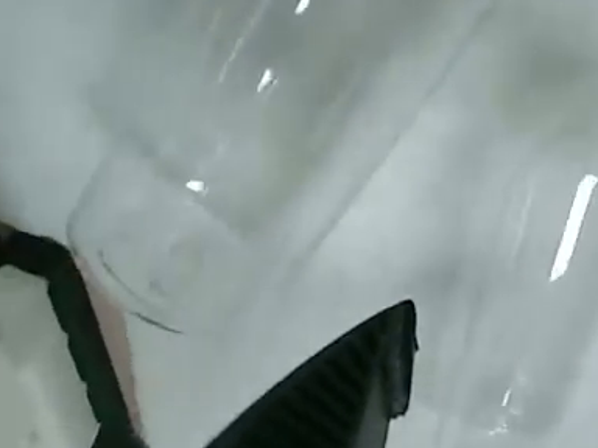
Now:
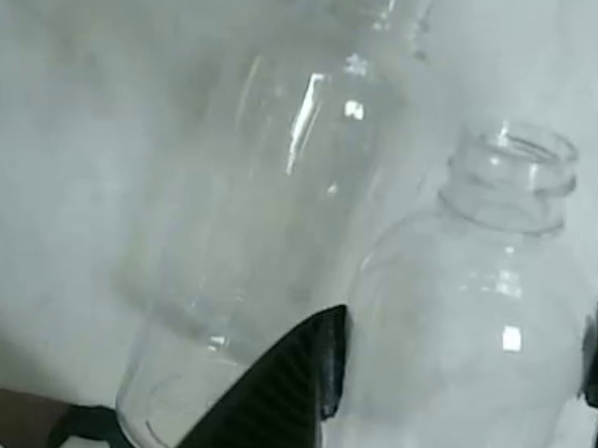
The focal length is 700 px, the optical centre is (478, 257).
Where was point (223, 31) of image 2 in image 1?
out of view
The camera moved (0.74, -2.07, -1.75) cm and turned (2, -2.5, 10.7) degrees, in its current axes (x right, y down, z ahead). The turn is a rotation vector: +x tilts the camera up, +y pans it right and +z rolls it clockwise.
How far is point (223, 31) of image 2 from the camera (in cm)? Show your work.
Match in image 1: out of view, so can't triangulate
Depth ≈ 15.5 cm
